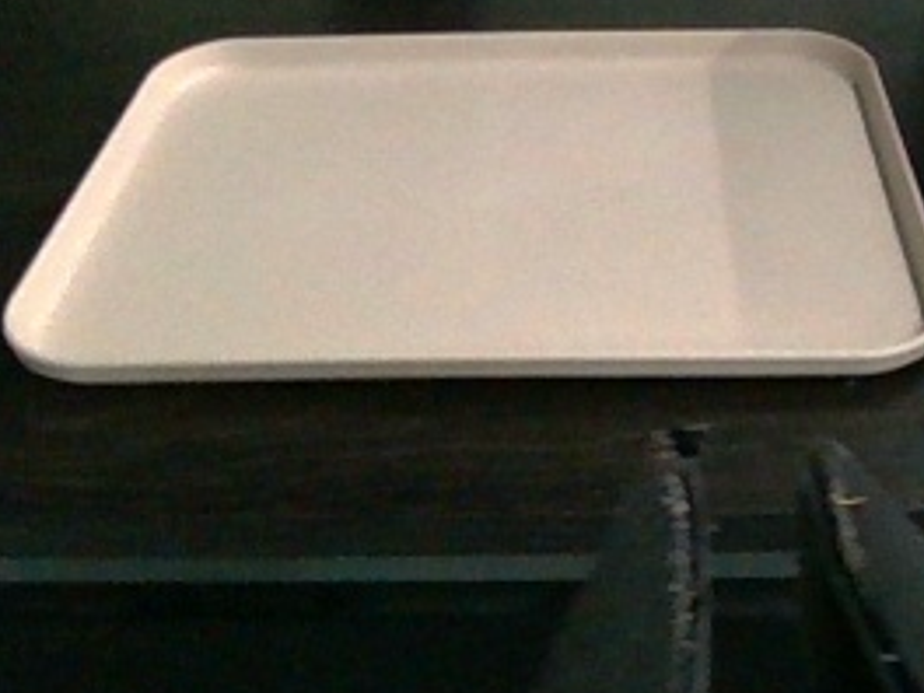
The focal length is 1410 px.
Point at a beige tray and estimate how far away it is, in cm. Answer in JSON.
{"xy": [691, 201], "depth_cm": 51.2}
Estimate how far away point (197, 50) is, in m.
0.602
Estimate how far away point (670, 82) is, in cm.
58.8
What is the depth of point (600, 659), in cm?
7.5
